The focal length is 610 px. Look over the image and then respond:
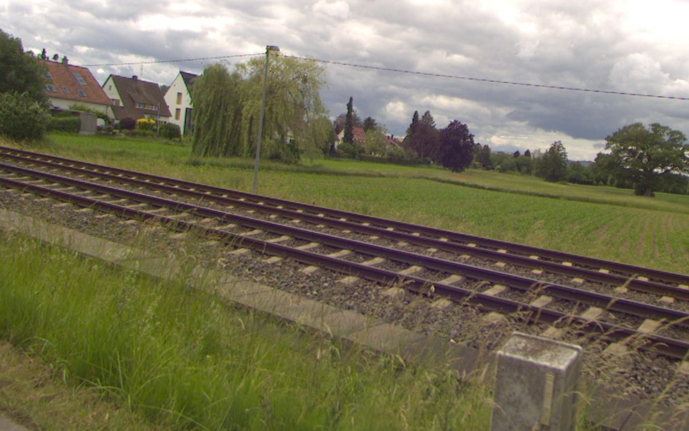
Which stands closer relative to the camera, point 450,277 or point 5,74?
point 450,277

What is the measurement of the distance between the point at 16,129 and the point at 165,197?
34693mm

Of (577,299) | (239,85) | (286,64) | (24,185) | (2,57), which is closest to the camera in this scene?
(577,299)

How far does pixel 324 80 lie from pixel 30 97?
3037cm

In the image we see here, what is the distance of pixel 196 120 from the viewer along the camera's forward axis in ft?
231

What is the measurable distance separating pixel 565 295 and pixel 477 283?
4.10 feet

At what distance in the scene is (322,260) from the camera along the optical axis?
8292 mm

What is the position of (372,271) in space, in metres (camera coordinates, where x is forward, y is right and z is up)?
(7.77, 0.37, -0.67)

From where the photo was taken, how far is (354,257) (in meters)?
9.60

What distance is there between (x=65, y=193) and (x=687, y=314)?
12423mm

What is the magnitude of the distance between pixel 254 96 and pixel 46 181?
2188 inches

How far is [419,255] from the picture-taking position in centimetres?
992

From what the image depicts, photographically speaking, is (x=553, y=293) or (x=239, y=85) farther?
(x=239, y=85)

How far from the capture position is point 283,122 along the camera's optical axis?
221ft

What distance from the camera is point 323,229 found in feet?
38.7

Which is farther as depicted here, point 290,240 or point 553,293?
point 290,240

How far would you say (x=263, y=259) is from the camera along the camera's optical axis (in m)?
8.56

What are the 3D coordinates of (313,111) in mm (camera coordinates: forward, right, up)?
(71593, -3489, 11666)

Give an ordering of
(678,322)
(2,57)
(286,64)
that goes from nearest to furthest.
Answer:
(678,322)
(2,57)
(286,64)

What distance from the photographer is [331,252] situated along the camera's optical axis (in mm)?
9887

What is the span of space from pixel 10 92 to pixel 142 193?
120 ft

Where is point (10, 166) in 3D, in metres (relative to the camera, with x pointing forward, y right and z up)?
(16.60, -8.30, 1.22)

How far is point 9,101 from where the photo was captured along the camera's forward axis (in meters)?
44.0
